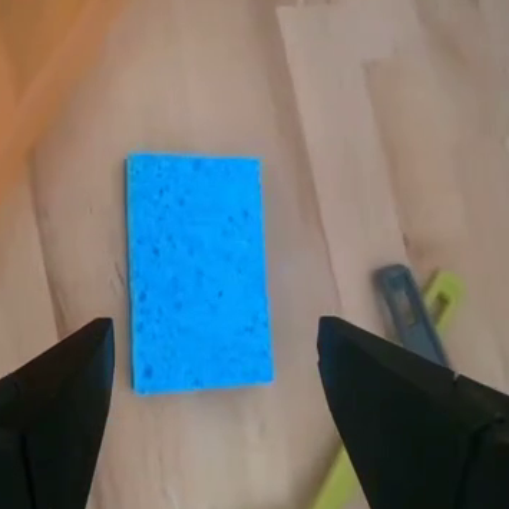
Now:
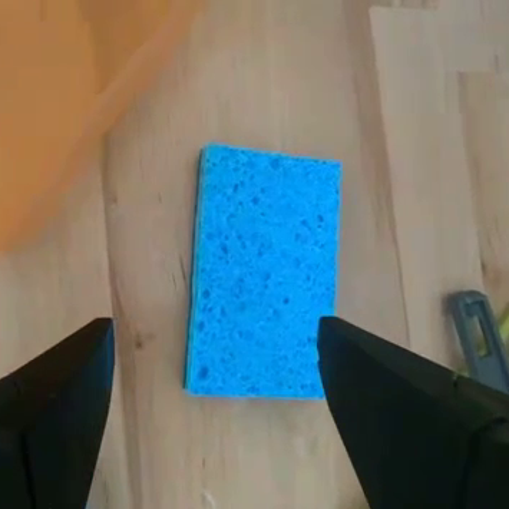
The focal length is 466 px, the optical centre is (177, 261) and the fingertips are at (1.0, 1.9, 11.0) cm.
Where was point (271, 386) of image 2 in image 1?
[215, 377]
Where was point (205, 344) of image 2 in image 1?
[147, 345]
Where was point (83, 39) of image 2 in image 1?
out of view
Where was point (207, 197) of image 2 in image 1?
[134, 204]
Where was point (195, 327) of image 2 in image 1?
[136, 329]
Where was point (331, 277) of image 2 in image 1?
[261, 267]
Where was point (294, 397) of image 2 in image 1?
[238, 386]
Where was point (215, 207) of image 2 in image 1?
[143, 212]
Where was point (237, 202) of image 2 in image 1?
[164, 206]
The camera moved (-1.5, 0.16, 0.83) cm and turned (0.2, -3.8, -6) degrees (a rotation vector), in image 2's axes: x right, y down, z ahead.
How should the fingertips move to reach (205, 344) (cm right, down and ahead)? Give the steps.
Match in image 1: (147, 345)
Lens distortion: small
Without the rotation = (147, 345) rotated by (-0.2, 3.8, 6) degrees = (169, 344)
Parallax in x = 169 - 205 = -36 px
Pixels from centre = 169 - 177 = -8 px
Depth = (focal length * move right - pixels from centre * move ahead) / parallax = (466 * (-1.5) - (-8) * 0.83) / (-36) = (-699 - (-6.64)) / (-36) = -692.36 / (-36) = 19.2 cm
Right of the camera = (x - centre x) * depth / focal length = (205 - 177) * 19.2 / 466 = 1.2 cm
Down from the camera = (y - centre y) * depth / focal length = (344 - 261) * 19.2 / 466 = 3.4 cm
Offset = (right, down, depth) - fingertips = (1.2, 3.4, 19.2) - (1.0, 1.9, 11.0) = (0.2, 1.5, 8.2) cm
If I closed now, would that point be between the fingertips? no
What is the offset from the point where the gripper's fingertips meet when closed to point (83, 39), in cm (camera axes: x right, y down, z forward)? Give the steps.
Match in image 1: out of view, so can't triangulate
Depth ~ 20.2 cm
Right of the camera = (x - centre x) * depth / focal length = (83 - 177) * 20.2 / 466 = -4.1 cm
Down from the camera = (y - centre y) * depth / focal length = (39 - 261) * 20.2 / 466 = -9.6 cm
Offset = (right, down, depth) - fingertips = (-4.1, -9.6, 20.2) - (1.0, 1.9, 11.0) = (-5.1, -11.5, 9.2) cm
If I closed now, would that point be between the fingertips? no
